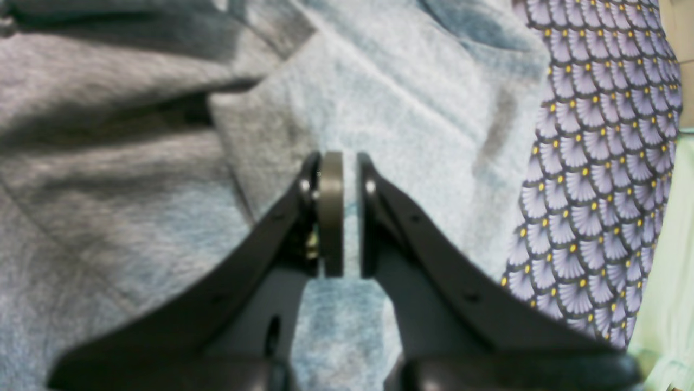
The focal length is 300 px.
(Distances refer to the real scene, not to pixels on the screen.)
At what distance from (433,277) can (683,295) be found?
18.07 inches

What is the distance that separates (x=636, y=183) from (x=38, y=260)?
0.407 meters

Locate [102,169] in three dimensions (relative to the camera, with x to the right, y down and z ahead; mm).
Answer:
(-93, -10, 112)

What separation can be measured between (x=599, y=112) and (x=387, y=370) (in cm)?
26.7

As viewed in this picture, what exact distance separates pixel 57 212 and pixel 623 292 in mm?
391

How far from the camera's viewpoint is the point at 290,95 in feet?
0.461

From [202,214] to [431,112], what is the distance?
5.34 inches

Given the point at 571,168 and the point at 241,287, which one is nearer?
the point at 241,287

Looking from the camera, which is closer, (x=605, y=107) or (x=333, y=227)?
(x=333, y=227)

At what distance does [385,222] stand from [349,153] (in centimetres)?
7.7

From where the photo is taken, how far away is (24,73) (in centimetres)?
10.2

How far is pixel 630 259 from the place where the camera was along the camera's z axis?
0.262 meters

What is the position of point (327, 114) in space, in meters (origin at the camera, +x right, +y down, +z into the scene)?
(-0.010, -0.041, 0.149)

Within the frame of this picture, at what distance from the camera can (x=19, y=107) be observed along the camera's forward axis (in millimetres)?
102

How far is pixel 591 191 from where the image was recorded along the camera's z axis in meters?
0.245

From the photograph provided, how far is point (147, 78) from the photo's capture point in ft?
0.385

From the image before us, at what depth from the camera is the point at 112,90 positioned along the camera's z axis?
113 mm

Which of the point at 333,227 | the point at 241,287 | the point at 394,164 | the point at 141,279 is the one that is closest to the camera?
the point at 241,287

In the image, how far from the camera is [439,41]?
17.8cm

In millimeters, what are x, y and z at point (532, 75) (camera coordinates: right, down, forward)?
(134, -87, 213)

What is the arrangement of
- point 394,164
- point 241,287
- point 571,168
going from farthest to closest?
point 571,168, point 394,164, point 241,287

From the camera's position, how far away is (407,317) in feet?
0.257

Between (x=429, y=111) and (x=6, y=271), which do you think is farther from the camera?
(x=429, y=111)
